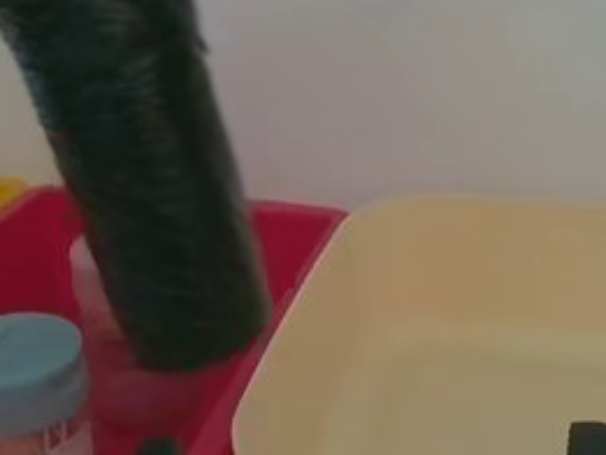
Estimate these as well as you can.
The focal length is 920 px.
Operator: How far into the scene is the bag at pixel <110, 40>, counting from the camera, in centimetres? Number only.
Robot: 18.8
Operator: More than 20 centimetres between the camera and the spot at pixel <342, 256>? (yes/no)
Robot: yes
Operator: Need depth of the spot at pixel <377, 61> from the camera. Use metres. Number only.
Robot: 0.466
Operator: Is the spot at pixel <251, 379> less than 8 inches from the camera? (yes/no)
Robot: no
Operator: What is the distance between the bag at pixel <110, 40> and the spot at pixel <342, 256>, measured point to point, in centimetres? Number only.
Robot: 22.7
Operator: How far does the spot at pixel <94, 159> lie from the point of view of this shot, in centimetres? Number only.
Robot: 20.0
